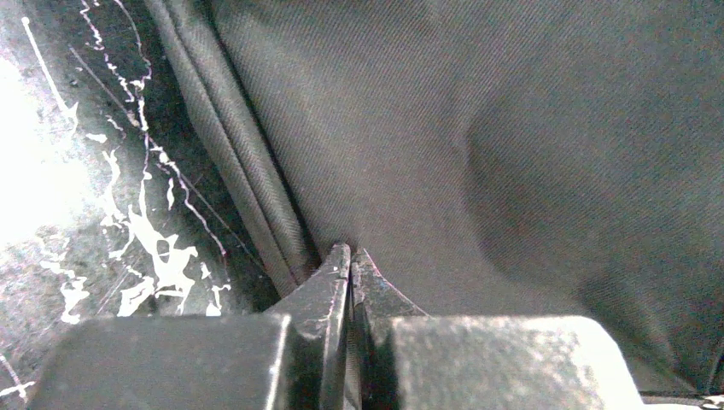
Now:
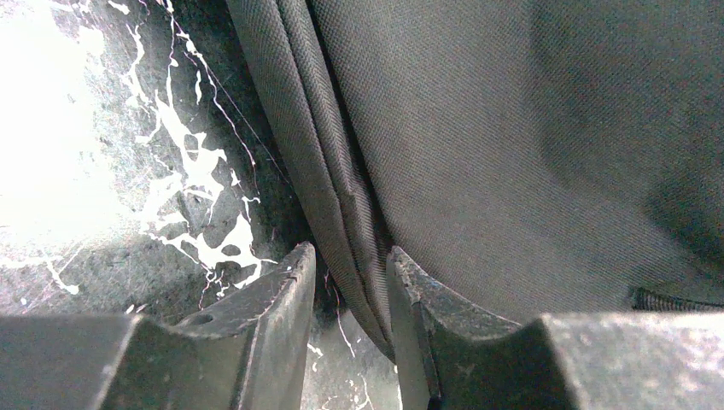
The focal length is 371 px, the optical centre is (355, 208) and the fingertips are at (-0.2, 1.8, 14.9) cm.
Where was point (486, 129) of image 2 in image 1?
[431, 229]
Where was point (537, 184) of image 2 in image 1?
[480, 275]
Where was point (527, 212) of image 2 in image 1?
[473, 296]
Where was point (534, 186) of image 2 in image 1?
[477, 277]
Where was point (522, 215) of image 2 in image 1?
[468, 299]
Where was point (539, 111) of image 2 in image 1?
[478, 218]
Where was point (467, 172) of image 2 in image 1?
[416, 262]
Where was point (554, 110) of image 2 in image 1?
[491, 218]
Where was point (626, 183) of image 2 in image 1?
[558, 277]
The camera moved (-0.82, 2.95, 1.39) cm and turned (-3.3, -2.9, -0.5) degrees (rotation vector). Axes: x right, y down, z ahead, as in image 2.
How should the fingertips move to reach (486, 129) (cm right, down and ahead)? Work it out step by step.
Same point in image 1: (431, 229)
Lens distortion: small
With the camera's turn undone = (431, 229) rotated by (3.3, 2.9, 0.5) degrees = (451, 208)
Shift in y = 208 - 129 = 79 px
Pixels from centre = 208 - 208 = 0 px
Depth = (focal length * move down - pixels from centre * move ahead) / shift = (371 * 2.95 - 0 * 1.39) / 79 = (1094.45 - 0) / 79 = 1094.45 / 79 = 13.9 cm
Right of the camera = (x - centre x) * depth / focal length = (486 - 355) * 13.9 / 371 = 4.9 cm
Down from the camera = (y - centre y) * depth / focal length = (129 - 208) * 13.9 / 371 = -3.0 cm
Offset = (right, down, depth) - fingertips = (4.9, -3.0, 13.9) - (-0.2, 1.8, 14.9) = (5.1, -4.8, -1.0) cm
If I closed now, would that point be between the fingertips? no
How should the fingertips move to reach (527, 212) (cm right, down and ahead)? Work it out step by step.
Same point in image 1: (473, 296)
Lens distortion: small
With the camera's turn undone = (473, 296) rotated by (3.3, 2.9, 0.5) degrees = (492, 276)
Shift in y = 276 - 212 = 64 px
Pixels from centre = 276 - 208 = 68 px
Depth = (focal length * move down - pixels from centre * move ahead) / shift = (371 * 2.95 - 68 * 1.39) / 64 = (1094.45 - 94.52) / 64 = 999.93 / 64 = 15.6 cm
Right of the camera = (x - centre x) * depth / focal length = (527 - 355) * 15.6 / 371 = 7.2 cm
Down from the camera = (y - centre y) * depth / focal length = (212 - 208) * 15.6 / 371 = 0.2 cm
Offset = (right, down, depth) - fingertips = (7.2, 0.2, 15.6) - (-0.2, 1.8, 14.9) = (7.4, -1.6, 0.7) cm
If I closed now, would that point be between the fingertips? no
